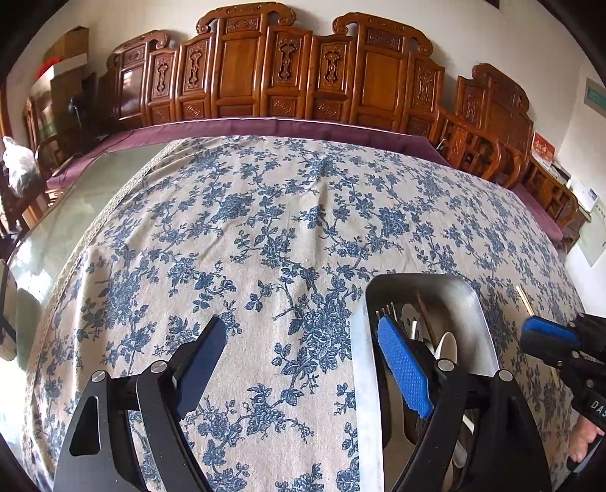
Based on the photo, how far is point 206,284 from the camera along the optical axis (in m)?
0.229

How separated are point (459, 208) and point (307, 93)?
36.14 inches

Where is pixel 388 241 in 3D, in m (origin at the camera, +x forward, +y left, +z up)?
(0.293, -0.113, 0.022)

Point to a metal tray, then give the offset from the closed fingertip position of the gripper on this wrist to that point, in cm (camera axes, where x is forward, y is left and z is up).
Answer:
(475, 304), offset (4.4, -16.5, -1.0)

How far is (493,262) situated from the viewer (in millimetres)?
288

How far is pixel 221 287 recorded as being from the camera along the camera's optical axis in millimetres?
229

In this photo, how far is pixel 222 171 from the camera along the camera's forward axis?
14.96 inches

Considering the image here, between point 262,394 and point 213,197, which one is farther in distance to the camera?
point 213,197

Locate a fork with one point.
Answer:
[386, 312]

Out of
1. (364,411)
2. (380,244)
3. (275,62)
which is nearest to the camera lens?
(364,411)

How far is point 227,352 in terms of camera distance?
0.185 m

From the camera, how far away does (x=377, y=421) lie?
11.2 centimetres

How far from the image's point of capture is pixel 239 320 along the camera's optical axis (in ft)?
0.680

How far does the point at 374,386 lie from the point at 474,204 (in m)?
0.474

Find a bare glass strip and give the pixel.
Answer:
(76, 212)

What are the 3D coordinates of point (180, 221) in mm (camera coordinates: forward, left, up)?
(288, 168, 50)

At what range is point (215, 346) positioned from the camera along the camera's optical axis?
98 mm

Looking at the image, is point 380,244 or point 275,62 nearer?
point 380,244

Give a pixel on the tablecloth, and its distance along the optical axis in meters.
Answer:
(288,227), 0.294 meters

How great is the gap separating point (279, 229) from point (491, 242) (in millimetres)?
375

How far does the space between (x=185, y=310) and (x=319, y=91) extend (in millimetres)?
1119
